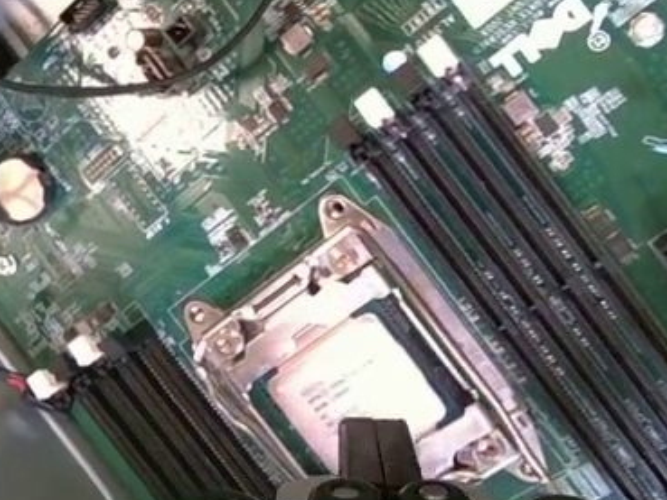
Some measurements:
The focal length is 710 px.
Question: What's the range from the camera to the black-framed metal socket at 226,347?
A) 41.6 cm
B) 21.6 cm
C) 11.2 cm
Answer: B)

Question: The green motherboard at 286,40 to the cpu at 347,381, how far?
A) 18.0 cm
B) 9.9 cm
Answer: B)

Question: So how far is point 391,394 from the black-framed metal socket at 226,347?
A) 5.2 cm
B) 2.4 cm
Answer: A)

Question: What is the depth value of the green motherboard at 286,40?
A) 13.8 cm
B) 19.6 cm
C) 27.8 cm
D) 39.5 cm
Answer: B)

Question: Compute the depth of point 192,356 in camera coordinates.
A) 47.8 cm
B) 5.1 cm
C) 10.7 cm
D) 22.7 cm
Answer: D)

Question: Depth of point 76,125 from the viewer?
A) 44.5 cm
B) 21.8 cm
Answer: B)

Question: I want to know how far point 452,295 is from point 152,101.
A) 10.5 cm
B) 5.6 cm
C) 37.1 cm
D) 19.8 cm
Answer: A)

